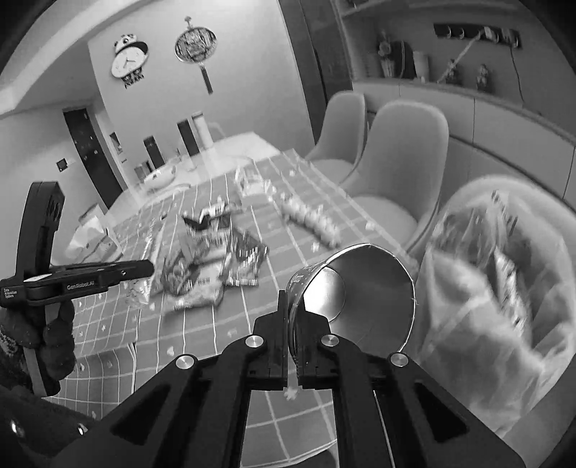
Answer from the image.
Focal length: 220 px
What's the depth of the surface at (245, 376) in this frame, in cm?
6.4

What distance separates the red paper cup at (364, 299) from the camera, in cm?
15.1

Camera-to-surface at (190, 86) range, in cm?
145.8

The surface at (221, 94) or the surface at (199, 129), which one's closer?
surface at (199, 129)

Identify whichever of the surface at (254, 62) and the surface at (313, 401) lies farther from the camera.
surface at (254, 62)

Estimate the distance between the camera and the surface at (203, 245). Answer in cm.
33.3

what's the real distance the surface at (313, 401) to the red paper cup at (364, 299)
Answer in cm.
12.6

